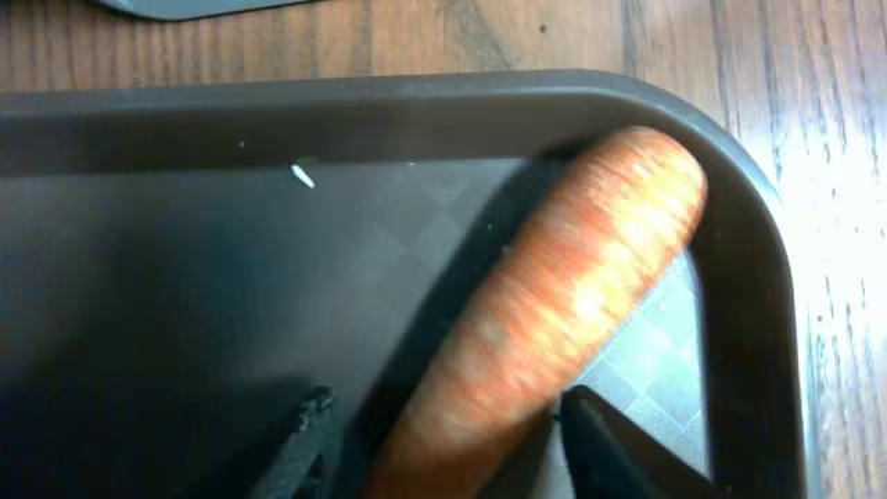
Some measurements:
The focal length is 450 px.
Operator: If you want to line up with the carrot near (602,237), is it a left or a right move?
Robot: right
Operator: fingertips to the black tray near (214,286) under 0.1m? (yes/no)
Robot: yes
Operator: In the gripper's frame of reference, is the carrot up or down from the jaws' axis, and how much in m?
Robot: up 0.038m
